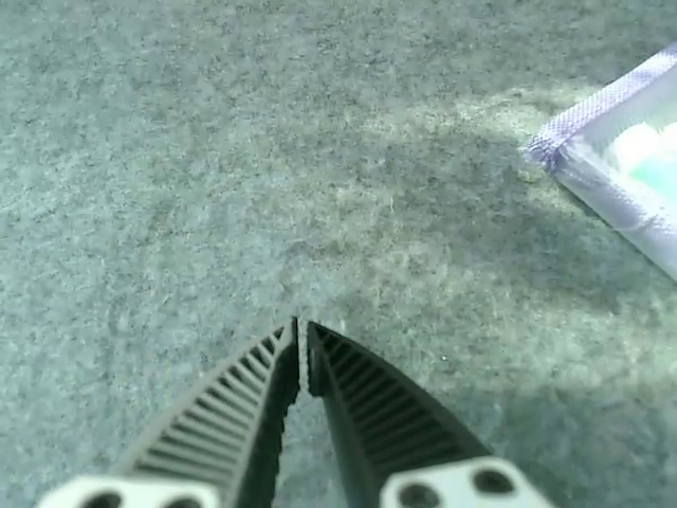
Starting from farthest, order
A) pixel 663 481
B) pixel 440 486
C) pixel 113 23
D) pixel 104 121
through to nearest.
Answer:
pixel 113 23, pixel 104 121, pixel 663 481, pixel 440 486

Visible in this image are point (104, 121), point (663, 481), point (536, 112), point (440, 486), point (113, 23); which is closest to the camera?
point (440, 486)

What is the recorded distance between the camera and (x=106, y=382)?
0.583ft

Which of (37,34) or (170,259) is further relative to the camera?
(37,34)

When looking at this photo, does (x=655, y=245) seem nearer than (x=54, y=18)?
Yes

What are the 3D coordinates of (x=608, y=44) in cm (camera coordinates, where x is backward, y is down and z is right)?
(-21.5, -9.4, 12.2)

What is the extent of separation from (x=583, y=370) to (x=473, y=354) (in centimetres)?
3.5

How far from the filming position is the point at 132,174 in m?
0.22

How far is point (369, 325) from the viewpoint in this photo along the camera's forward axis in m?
0.17

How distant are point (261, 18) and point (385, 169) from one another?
0.381 ft

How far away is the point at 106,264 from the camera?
0.20m

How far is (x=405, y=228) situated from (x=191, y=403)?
4.57 inches

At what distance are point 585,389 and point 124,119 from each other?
22.7 cm

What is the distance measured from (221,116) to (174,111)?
0.081ft

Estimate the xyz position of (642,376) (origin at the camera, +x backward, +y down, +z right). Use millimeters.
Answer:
(-156, 40, 99)

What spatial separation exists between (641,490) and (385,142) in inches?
6.02

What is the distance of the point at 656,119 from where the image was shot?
0.19 meters

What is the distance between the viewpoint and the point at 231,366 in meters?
0.11

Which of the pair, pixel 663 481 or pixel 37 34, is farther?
pixel 37 34

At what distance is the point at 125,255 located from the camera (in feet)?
0.65

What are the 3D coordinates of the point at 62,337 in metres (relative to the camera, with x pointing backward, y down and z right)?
(-0.187, 0.032, -0.107)

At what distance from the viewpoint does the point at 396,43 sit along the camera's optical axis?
23.1cm

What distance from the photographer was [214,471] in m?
0.08
